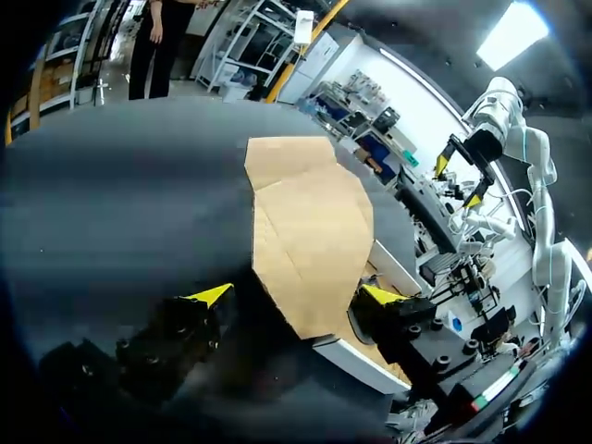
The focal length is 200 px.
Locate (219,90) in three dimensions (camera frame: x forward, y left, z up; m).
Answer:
(2.314, 1.168, 1.905)

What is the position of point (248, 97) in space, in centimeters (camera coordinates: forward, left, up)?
(292.5, 87.2, 212.0)

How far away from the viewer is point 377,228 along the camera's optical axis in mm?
425

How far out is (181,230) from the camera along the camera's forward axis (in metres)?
0.172

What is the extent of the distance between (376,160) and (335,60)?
8.641 ft

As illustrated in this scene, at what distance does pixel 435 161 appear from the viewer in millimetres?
3662

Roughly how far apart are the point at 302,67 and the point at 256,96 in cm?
129.7

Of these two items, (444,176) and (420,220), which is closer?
(420,220)

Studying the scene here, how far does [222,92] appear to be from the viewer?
2304mm

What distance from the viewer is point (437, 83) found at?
8.950ft

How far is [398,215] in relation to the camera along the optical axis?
588mm

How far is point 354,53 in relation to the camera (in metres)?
3.571

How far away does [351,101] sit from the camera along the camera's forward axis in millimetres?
4110

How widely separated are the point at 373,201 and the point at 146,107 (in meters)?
0.593

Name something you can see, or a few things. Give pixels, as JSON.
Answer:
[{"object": "lid", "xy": [310, 227]}]

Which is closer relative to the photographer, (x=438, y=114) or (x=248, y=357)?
(x=248, y=357)

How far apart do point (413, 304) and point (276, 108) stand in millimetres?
680

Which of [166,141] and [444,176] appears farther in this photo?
[444,176]
